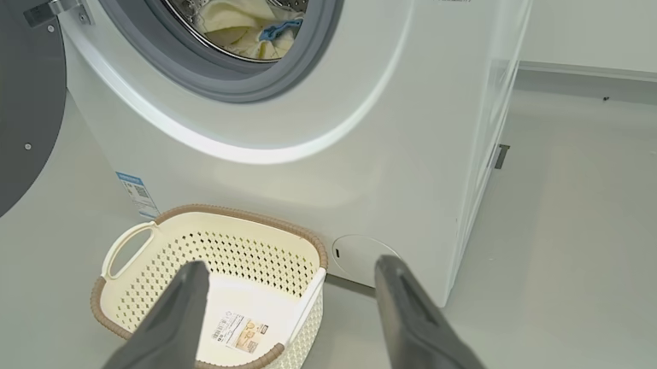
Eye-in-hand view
Query: So how far away from us is the spot at pixel column 398, row 28 in this picture in mm? Roughly is fine. Reply in plain English.
Result: That's 368 mm.
Query: Estimate how far the spot at pixel column 537, row 219 lies from the spot at pixel column 234, row 218 in the physical scene. (Unit: mm) Roughly is fine. Reply in plain English.
Result: It comes to 490 mm.
Query: How far is the spot at pixel column 590, row 179 away from the spot at pixel column 0, row 196 in mm? Roughly is fine. Reply in plain English.
Result: 909 mm or so.
Query: Of the spot at pixel column 590, row 179 and the spot at pixel column 255, row 163, which is a longer way from the camera? Reply in plain English.
Result: The spot at pixel column 590, row 179.
Query: How far from the spot at pixel column 255, row 163 is the spot at pixel column 379, row 158 in mm? Roughly is fine. Reply in plain English.
Result: 173 mm or so.
Query: Estimate the distance between the camera and the spot at pixel column 537, row 219. (Unit: mm) Roughly is fine. Reply in plain English.
Result: Approximately 718 mm.
